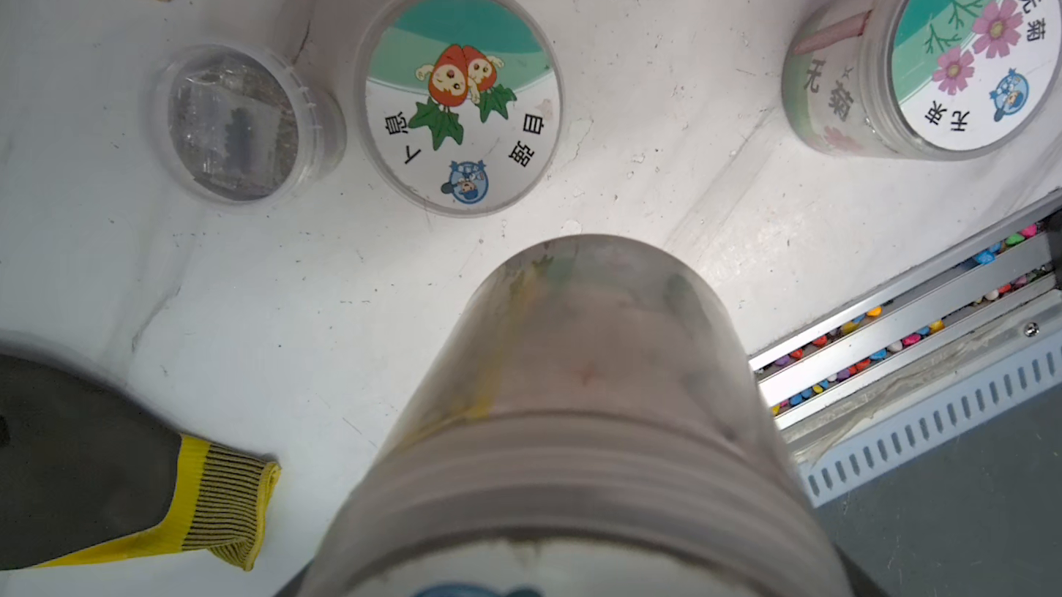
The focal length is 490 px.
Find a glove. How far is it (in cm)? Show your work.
Location: (64, 479)
Endpoints: (82, 563), (87, 382)
Span in pixels = sqrt((87 - 82)^2 + (563 - 382)^2) = 181 px
Physical span ≈ 11.3 cm
Depth = focal length * physical span / span in pixels = 490 * 11.3 / 181 = 30.6 cm
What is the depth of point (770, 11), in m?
0.28
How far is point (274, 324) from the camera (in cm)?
29.6
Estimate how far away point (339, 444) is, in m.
0.32
